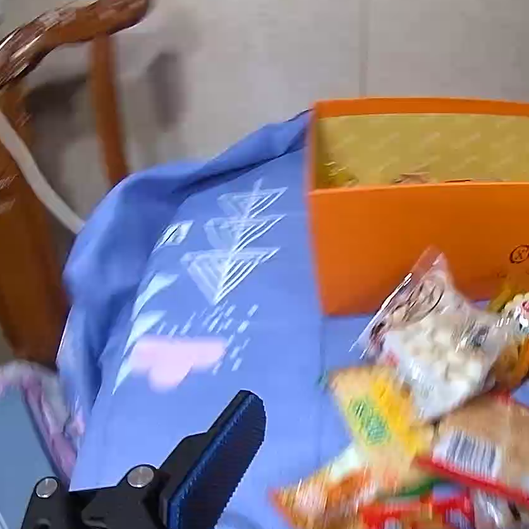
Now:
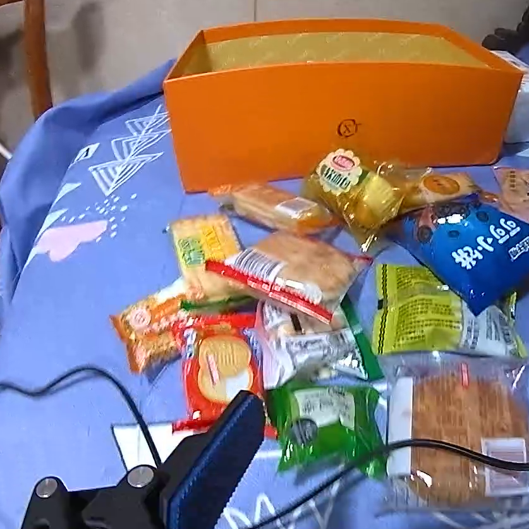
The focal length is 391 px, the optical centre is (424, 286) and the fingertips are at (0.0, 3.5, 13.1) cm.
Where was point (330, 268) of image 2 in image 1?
out of view
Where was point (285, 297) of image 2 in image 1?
[512, 496]
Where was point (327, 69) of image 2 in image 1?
[500, 190]
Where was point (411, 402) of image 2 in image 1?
out of view
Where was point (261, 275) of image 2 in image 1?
[483, 471]
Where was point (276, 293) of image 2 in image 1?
[502, 492]
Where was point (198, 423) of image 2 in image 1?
out of view
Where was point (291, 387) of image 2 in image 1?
out of view
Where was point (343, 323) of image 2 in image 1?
out of view
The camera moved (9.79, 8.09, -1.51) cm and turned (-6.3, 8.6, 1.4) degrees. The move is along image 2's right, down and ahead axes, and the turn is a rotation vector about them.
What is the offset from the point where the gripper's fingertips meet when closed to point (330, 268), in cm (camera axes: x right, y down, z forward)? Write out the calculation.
Same point in image 1: out of view, so can't triangulate
Depth by eye ~ 24.5 cm
Right of the camera = (x - centre x) * depth / focal length = (330 - 424) * 24.5 / 391 = -5.9 cm
Down from the camera = (y - centre y) * depth / focal length = (268 - 286) * 24.5 / 391 = -1.1 cm
Offset = (right, down, depth) - fingertips = (-5.9, -1.1, 24.5) - (0.0, 3.5, 13.1) = (-5.9, -4.6, 11.4) cm
Between the fingers? no
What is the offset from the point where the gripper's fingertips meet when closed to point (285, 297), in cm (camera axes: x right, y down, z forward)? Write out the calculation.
Same point in image 1: (512, 496)
Lens distortion: too large to triangulate
Depth by eye ~ 20.6 cm
Right of the camera ~ -7.7 cm
Down from the camera ~ 0.7 cm
Offset = (right, down, depth) - fingertips = (-7.7, 0.7, 20.6) - (0.0, 3.5, 13.1) = (-7.7, -2.8, 7.5) cm
Between the fingers? no
